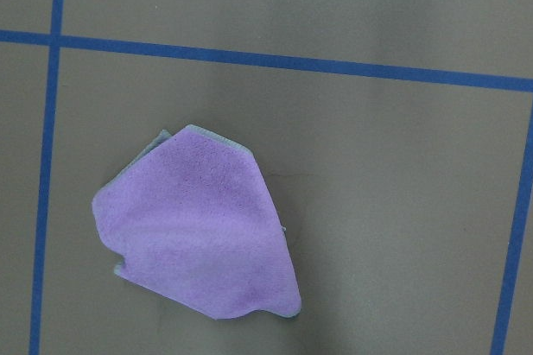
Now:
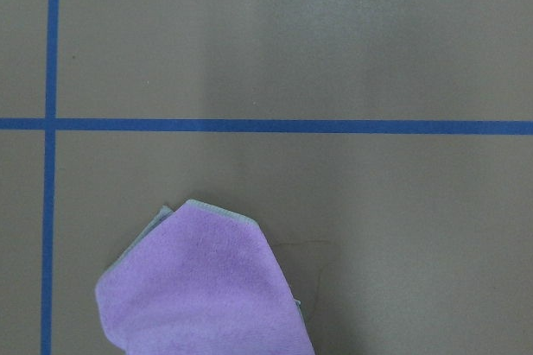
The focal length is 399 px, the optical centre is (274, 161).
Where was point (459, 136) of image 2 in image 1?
[449, 86]
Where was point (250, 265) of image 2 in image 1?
[242, 190]
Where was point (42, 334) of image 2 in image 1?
[37, 244]
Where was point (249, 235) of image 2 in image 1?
[243, 162]
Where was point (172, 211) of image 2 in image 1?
[170, 135]
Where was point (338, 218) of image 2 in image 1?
[328, 154]
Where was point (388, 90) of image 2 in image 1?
[388, 36]
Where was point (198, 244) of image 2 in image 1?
[194, 166]
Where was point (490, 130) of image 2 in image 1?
[479, 83]
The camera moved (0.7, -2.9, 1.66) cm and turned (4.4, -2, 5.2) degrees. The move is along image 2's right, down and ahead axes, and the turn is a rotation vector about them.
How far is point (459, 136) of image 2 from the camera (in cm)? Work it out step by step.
In image 1: (449, 86)
Lens distortion: small
Corrected for the turn = (449, 86) rotated by (-4.4, 2, -5.2) degrees = (457, 100)
Disparity in y = 100 - 136 = -36 px
Pixels from centre = 100 - 161 = -61 px
Depth = (focal length · move down - pixels from centre · move ahead) / disparity = (399 · (-2.9) - (-61) · 1.66) / (-36) = (-1157.1 - (-101.26)) / (-36) = -1055.84 / (-36) = 29.3 cm
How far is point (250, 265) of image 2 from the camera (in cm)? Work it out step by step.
In image 1: (242, 190)
Lens distortion: small
Corrected for the turn = (242, 190) rotated by (-4.4, 2, -5.2) degrees = (260, 223)
Disparity in y = 223 - 265 = -42 px
Pixels from centre = 223 - 161 = 62 px
Depth = (focal length · move down - pixels from centre · move ahead) / disparity = (399 · (-2.9) - 62 · 1.66) / (-42) = (-1157.1 - 102.92) / (-42) = -1260.02 / (-42) = 30.0 cm
